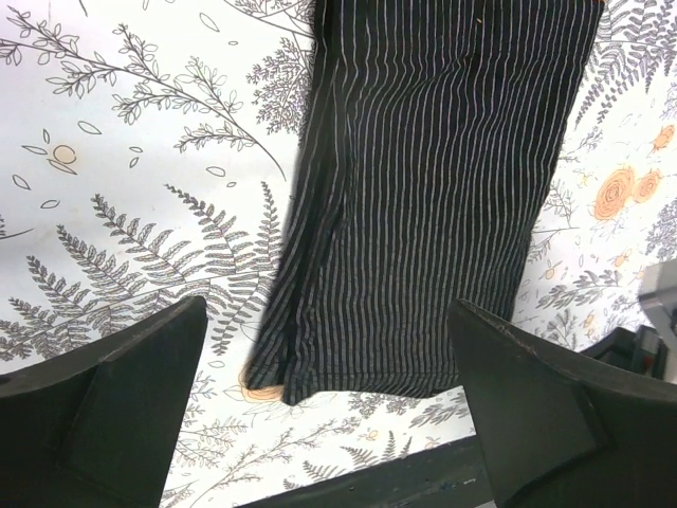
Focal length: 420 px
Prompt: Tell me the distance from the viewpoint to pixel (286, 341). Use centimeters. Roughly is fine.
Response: 24

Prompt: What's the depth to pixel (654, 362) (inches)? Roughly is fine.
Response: 9

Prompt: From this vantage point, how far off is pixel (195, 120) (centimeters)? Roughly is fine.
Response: 17

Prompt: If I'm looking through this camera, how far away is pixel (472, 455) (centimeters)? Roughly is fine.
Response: 40

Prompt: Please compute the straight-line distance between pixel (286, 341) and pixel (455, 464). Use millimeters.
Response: 258

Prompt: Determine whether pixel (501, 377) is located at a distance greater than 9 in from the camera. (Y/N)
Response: N.

